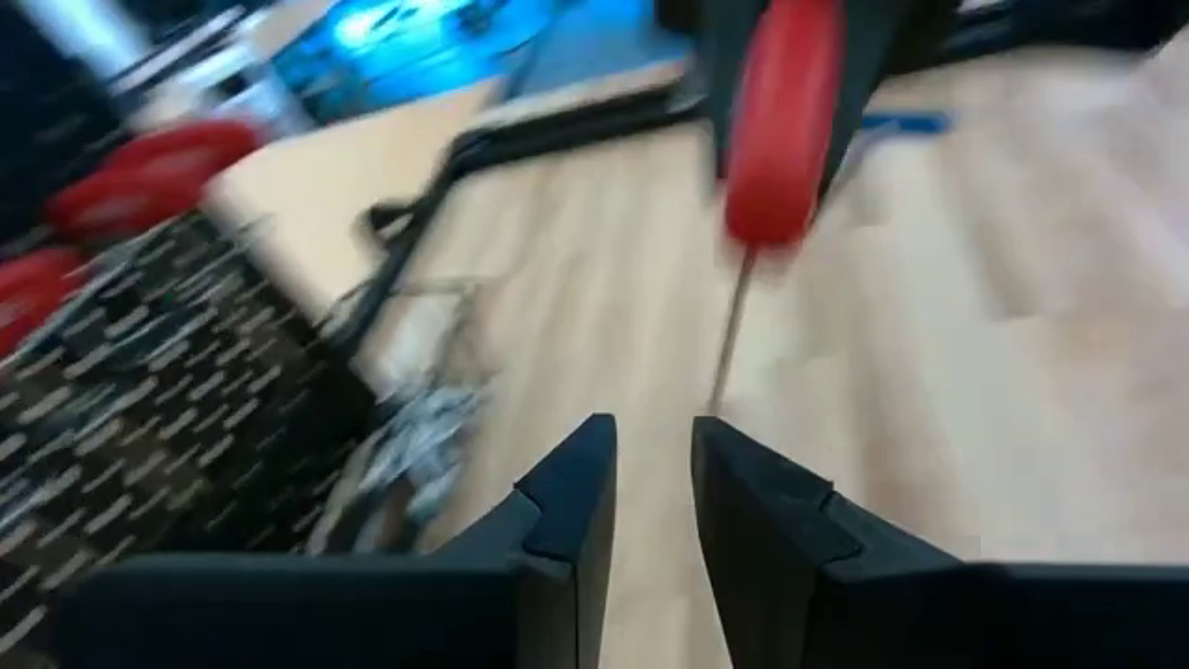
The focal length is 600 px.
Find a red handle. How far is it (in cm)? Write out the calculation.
Position in the image: (783, 129)
Endpoints: (734, 113), (830, 132)
Apparent span = sqrt((830 - 734)^2 + (132 - 113)^2) = 98 px
True span ≈ 2.0 cm
Depth = focal length * true span / apparent span = 600 * 2.0 / 98 = 12.2 cm
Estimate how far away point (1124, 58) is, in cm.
48.5
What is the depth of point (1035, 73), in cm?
51.0
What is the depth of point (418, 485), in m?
0.372
